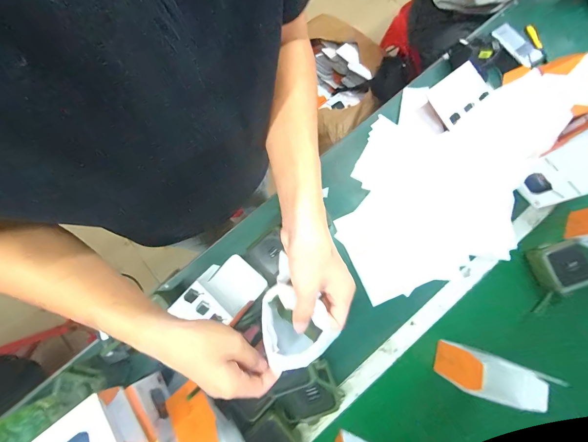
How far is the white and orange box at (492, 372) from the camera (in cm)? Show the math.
Edges: (437, 342), (568, 385)
Actual size ~ 24.2 cm
Apparent size = sqrt((568 - 437)**2 + (385 - 342)**2) = 138 px
Focal length ~ 270 px
Depth = focal length * actual size / apparent size = 270 * 24.2 / 138 = 47.3 cm
